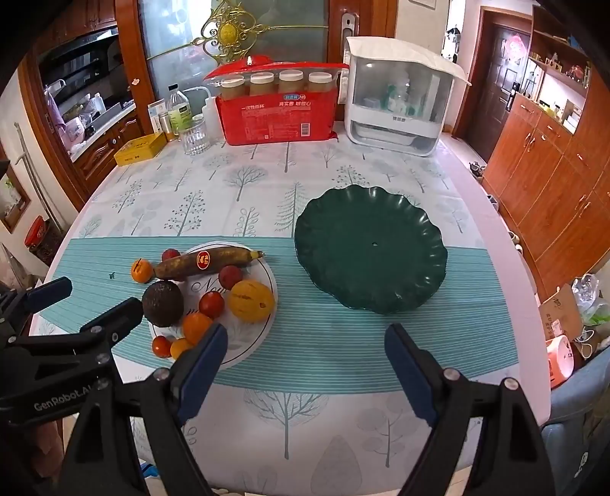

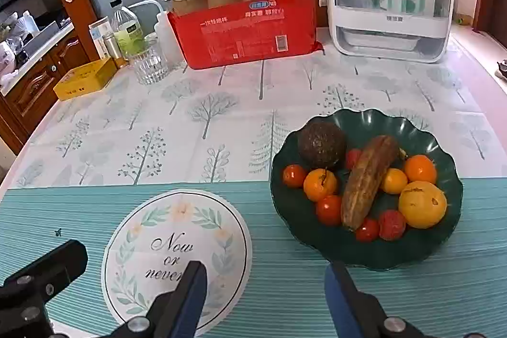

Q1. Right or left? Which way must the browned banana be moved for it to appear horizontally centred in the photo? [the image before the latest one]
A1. right

